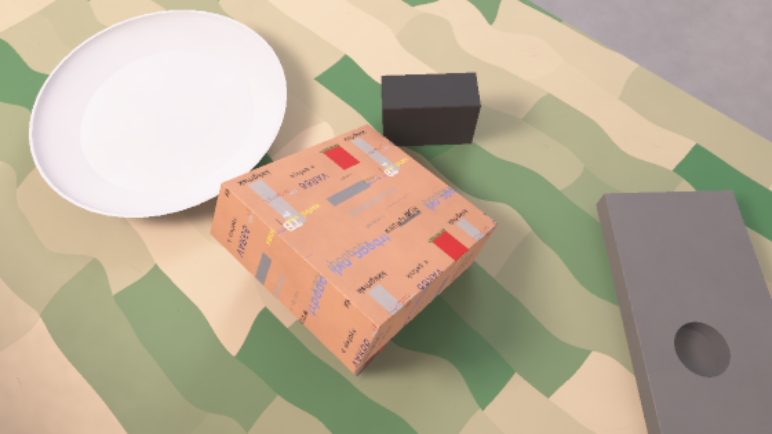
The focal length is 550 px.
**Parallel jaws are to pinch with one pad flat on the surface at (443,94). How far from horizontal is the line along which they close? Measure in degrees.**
90 degrees

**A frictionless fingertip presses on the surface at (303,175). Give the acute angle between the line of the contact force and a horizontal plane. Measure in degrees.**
60 degrees

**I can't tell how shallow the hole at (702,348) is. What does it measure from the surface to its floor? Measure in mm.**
19 mm

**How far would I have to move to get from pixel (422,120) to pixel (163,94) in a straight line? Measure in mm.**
251 mm

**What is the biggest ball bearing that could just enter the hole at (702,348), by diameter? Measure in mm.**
39 mm

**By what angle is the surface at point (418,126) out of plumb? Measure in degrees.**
0 degrees

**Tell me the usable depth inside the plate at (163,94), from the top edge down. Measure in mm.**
20 mm

